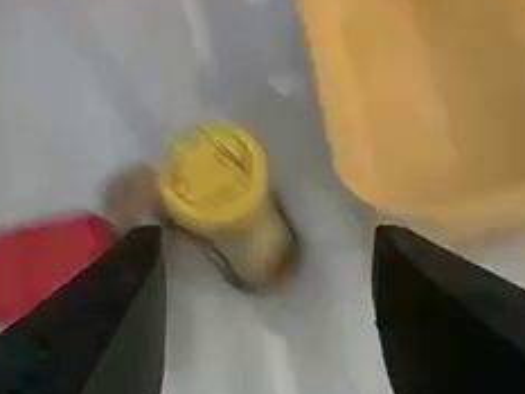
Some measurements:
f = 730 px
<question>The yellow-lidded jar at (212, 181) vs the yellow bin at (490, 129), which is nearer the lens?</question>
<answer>the yellow-lidded jar</answer>
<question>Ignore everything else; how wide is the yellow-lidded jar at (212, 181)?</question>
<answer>~4.1 cm</answer>
